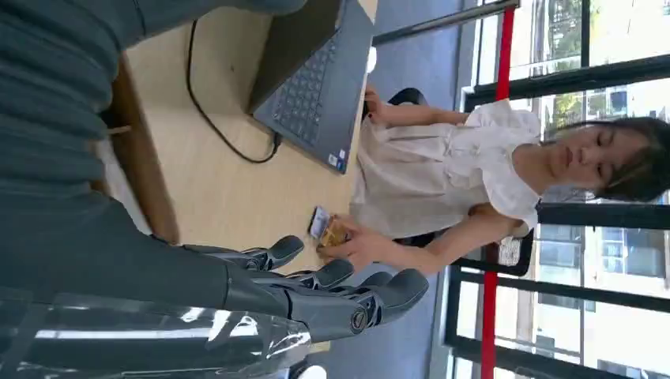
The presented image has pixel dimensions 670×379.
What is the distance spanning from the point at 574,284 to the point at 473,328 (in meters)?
0.97

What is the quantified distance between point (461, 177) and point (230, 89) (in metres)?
0.58

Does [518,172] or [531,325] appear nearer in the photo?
[518,172]

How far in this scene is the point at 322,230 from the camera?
64.1 centimetres

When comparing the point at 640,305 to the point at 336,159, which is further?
the point at 640,305

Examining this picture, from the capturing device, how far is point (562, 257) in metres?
2.99

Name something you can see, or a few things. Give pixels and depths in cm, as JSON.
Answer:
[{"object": "card", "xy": [318, 222], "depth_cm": 62.9}]

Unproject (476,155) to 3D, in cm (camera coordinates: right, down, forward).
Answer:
(34.2, -8.7, 82.6)

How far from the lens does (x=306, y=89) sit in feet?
1.92

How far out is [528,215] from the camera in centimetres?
81.1

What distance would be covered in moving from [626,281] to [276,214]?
3.31 m

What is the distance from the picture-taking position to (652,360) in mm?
2459

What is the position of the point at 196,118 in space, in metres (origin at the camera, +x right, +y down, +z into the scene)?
(-0.178, -0.093, 0.435)

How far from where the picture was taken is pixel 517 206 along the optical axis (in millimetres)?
800

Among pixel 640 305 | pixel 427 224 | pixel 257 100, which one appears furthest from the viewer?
pixel 640 305

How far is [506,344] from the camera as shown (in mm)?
3060

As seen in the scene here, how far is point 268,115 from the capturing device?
0.52 m

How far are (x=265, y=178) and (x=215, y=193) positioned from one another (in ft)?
0.30
